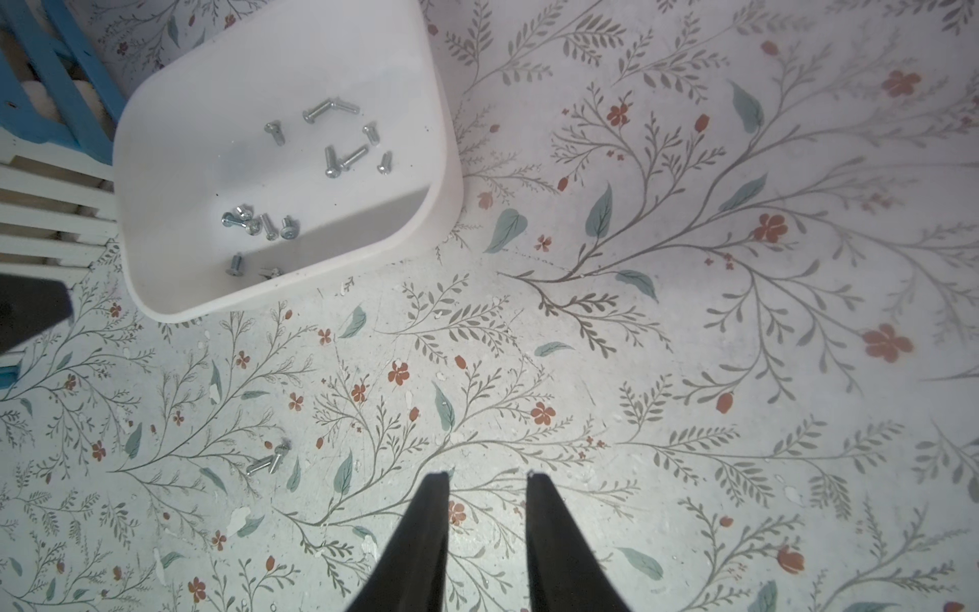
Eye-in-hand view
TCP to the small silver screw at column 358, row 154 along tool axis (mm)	215
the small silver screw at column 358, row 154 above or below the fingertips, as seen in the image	above
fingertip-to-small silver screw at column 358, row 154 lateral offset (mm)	left 98
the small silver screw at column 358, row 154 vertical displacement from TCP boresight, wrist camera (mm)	up 64
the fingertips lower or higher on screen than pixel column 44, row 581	higher
